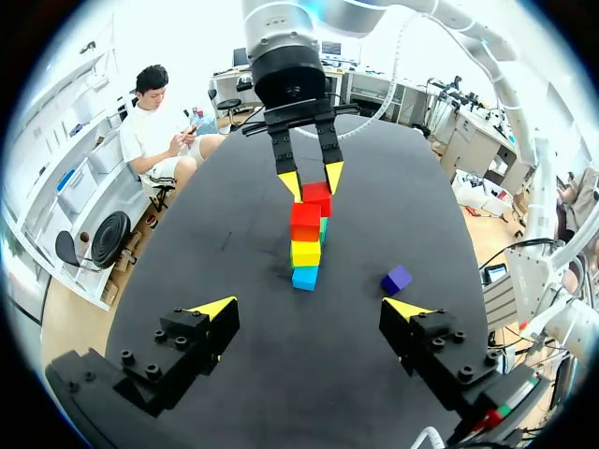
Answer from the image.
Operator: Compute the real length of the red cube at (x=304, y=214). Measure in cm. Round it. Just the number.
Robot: 4
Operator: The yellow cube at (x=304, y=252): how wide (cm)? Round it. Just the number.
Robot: 3
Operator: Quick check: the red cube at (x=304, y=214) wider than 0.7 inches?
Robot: Yes.
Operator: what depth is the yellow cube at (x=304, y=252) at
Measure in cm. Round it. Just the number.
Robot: 21
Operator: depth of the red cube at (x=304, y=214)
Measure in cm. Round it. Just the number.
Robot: 21
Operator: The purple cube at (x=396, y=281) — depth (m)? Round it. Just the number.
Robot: 0.25
